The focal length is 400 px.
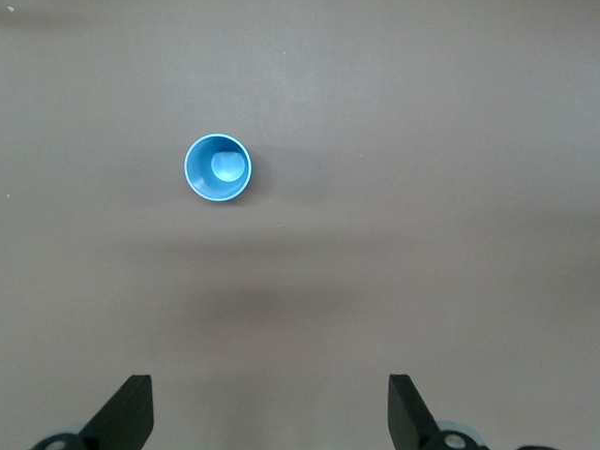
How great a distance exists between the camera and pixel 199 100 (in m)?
0.553

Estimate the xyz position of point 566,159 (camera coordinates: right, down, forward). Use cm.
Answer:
(40.0, -9.8, 60.1)

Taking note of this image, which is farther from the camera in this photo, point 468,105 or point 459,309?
point 459,309

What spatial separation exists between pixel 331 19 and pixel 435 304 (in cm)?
44.8

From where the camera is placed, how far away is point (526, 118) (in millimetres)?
585

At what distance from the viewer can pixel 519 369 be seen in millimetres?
668

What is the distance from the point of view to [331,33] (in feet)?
1.790

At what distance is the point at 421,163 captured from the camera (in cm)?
58.9

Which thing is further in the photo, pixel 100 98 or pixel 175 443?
pixel 175 443

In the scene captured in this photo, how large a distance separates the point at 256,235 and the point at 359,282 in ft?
0.575

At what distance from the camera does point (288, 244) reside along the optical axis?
23.65 inches

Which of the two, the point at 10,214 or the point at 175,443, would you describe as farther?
the point at 175,443

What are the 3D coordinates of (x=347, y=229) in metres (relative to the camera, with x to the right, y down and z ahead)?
(0.070, 0.006, 0.601)

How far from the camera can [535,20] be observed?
0.559 m

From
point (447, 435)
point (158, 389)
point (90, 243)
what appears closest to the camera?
point (447, 435)

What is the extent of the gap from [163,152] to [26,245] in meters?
0.246

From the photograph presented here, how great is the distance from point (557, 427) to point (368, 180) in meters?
0.559

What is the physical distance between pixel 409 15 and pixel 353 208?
0.275 metres

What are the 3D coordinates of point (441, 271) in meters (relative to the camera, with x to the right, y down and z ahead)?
(0.220, 0.073, 0.624)

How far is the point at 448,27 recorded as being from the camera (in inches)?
21.79

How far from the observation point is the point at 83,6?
51.9cm

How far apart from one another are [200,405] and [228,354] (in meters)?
0.102

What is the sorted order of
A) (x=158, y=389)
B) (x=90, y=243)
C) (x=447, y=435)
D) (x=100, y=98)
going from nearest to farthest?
1. (x=447, y=435)
2. (x=100, y=98)
3. (x=90, y=243)
4. (x=158, y=389)
